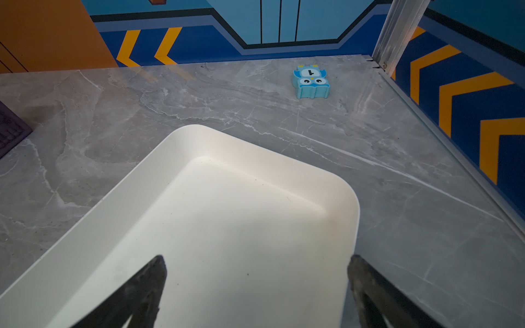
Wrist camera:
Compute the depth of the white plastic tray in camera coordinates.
About 16.8 cm.
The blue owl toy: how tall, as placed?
It stands 1.9 cm high.
